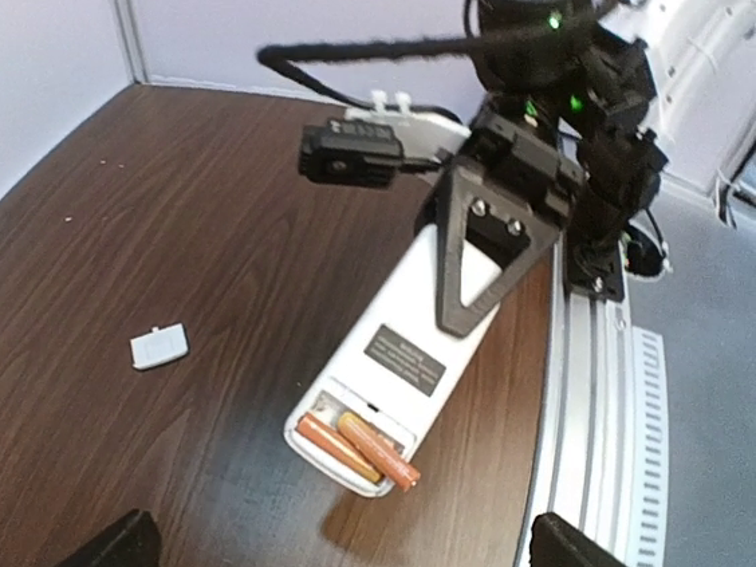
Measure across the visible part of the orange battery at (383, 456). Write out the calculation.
True size ≈ 4.3 cm
Opposite edges: (340, 416), (414, 485)
Apparent size = √((414 − 340)² + (485 − 416)²) = 101 px
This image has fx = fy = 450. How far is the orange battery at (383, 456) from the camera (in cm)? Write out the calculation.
Distance from the camera = focal length × true size / apparent size = 450 × 4.3 / 101 = 19.2 cm
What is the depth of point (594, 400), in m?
0.344
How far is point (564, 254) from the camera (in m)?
0.433
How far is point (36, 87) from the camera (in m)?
0.520
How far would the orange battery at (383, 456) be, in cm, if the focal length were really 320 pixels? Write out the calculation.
Distance from the camera = focal length × true size / apparent size = 320 × 4.3 / 101 = 13.6 cm
